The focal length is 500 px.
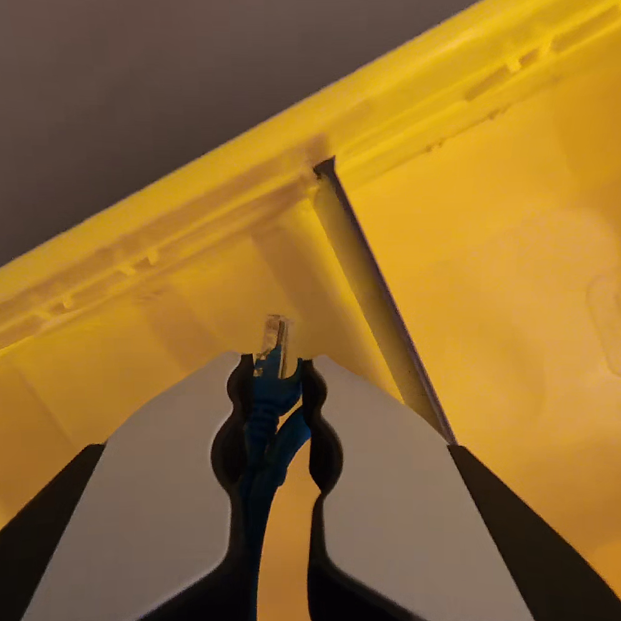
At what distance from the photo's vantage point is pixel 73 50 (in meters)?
0.185

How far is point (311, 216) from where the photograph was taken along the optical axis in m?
0.190

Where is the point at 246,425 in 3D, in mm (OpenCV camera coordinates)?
(-17, 31, 127)

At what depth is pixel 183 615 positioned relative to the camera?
0.199 ft

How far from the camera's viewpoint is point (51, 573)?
0.210 ft

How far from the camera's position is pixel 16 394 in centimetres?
18.0

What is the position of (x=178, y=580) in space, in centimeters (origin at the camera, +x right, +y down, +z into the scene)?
(-1.9, 3.8, 6.4)

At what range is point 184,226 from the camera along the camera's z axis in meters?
0.113

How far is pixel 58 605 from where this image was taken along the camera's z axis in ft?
0.196

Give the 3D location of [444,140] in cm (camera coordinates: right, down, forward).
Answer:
(4.6, -5.7, 19.0)

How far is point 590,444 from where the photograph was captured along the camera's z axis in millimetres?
209

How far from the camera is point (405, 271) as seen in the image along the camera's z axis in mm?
196
